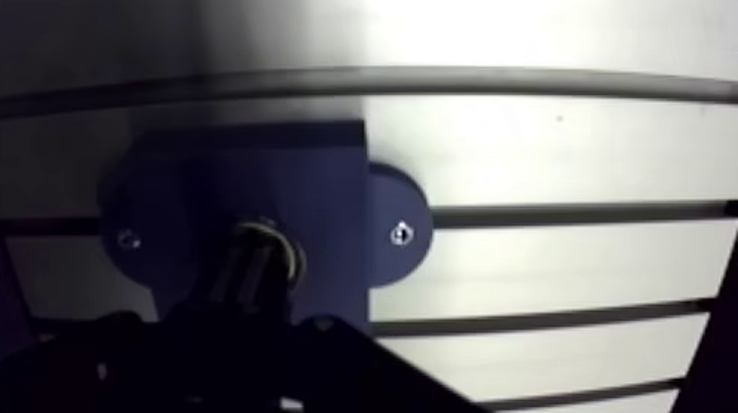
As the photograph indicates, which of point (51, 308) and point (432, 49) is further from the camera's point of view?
point (51, 308)

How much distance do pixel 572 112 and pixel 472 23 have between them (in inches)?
1.85

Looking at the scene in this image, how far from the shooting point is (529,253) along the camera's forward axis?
21.0 cm

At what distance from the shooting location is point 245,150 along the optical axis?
16.3cm

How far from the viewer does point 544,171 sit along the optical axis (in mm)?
195

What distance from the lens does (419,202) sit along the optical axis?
0.188 meters

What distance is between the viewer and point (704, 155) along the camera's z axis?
7.61 inches

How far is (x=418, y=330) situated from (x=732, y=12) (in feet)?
0.579

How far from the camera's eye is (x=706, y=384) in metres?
1.618

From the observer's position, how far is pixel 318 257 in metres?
0.178

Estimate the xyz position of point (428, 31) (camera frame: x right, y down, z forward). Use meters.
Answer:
(0.019, -0.054, 0.172)

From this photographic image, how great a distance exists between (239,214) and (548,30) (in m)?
0.114

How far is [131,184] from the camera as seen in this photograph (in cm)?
16.4

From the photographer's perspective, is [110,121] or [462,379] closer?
[110,121]

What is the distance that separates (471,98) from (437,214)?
47 millimetres

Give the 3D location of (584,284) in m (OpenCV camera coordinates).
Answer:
(0.087, 0.031, 0.218)

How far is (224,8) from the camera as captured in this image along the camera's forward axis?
0.542 feet

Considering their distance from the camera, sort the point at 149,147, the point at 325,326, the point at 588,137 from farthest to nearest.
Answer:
the point at 588,137, the point at 149,147, the point at 325,326

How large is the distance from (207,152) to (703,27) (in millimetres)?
174

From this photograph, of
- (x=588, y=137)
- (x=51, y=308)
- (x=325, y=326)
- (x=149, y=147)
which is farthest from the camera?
(x=51, y=308)

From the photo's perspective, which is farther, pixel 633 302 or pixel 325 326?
pixel 633 302

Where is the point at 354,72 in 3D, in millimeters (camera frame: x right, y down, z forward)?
(-5, -44, 183)

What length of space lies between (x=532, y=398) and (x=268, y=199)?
16.6 cm
